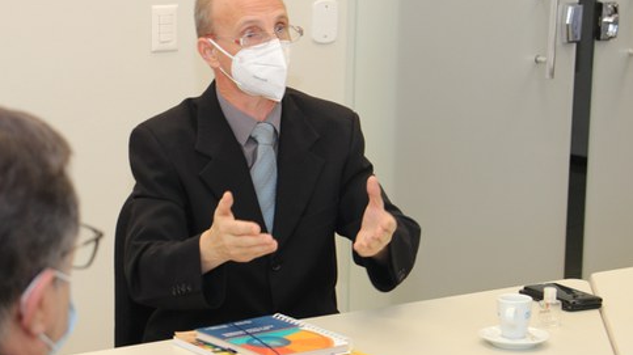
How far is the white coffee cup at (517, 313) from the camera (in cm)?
231.1
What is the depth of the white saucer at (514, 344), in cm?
230.9
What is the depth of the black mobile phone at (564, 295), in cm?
257.4
